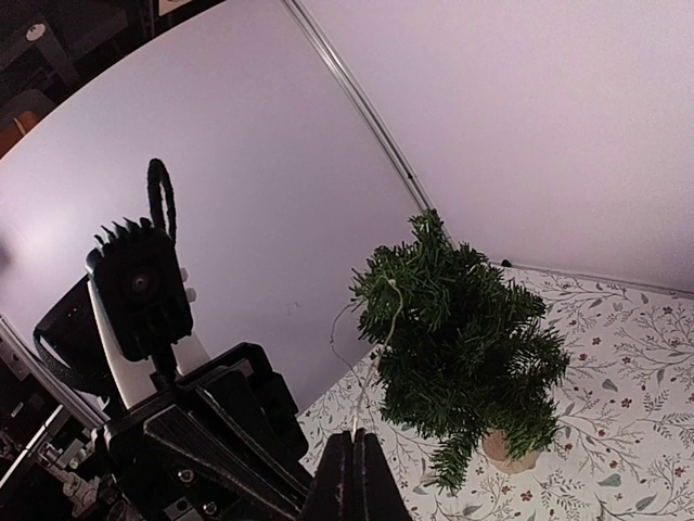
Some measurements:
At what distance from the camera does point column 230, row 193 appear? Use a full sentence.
From the look of it, point column 230, row 193 is 80.3 centimetres from the camera.
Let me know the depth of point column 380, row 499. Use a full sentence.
The camera is separated from point column 380, row 499 by 6.2 centimetres.
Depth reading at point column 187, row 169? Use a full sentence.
From the viewpoint of this photo, point column 187, row 169 is 75.6 centimetres away.
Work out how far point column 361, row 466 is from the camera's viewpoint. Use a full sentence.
Seen from the camera, point column 361, row 466 lies at a depth of 7.5 centimetres.
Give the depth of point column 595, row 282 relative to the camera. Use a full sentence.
From the viewpoint of this photo, point column 595, row 282 is 63.4 centimetres away.
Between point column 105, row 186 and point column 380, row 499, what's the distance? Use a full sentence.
In the real scene, point column 105, row 186 and point column 380, row 499 are separated by 84.4 centimetres, point to point.
